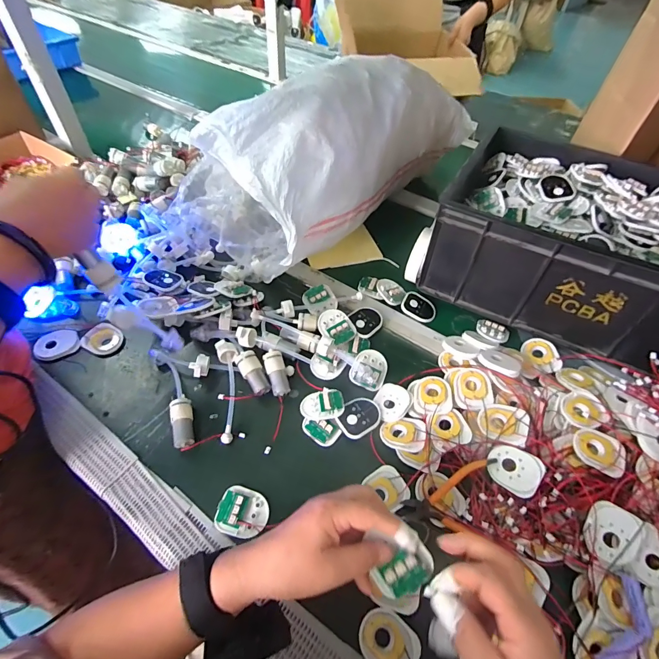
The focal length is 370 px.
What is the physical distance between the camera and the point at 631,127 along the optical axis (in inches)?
25.79

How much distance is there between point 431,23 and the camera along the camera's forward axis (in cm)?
121.7

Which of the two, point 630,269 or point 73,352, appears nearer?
point 630,269

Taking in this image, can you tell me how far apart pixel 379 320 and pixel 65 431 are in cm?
45.1

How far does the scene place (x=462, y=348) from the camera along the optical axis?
55.0 centimetres

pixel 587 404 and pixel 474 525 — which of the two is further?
pixel 587 404

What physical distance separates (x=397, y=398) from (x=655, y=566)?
310mm

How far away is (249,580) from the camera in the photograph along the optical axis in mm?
276

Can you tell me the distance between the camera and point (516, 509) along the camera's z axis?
1.395 ft

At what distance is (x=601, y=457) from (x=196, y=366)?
0.516 metres

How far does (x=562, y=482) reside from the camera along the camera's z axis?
418 millimetres

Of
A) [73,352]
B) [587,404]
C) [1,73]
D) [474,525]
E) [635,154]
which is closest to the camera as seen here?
[474,525]

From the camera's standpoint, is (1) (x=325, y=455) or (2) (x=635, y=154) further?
(2) (x=635, y=154)

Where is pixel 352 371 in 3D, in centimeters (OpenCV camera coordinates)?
(3.3, 6.0, 52.9)

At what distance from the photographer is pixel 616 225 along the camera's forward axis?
1.931ft

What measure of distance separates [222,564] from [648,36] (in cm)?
101.7

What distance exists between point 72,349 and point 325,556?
19.14 inches

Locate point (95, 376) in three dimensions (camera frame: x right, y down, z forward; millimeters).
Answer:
(-335, 68, 533)

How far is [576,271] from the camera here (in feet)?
1.598

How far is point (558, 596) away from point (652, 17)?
924 mm

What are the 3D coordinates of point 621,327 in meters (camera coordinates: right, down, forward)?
(0.398, -0.003, 0.507)

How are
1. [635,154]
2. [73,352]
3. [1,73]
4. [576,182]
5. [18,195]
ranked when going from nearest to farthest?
[18,195] < [73,352] < [576,182] < [1,73] < [635,154]

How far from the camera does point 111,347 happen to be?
1.832 ft
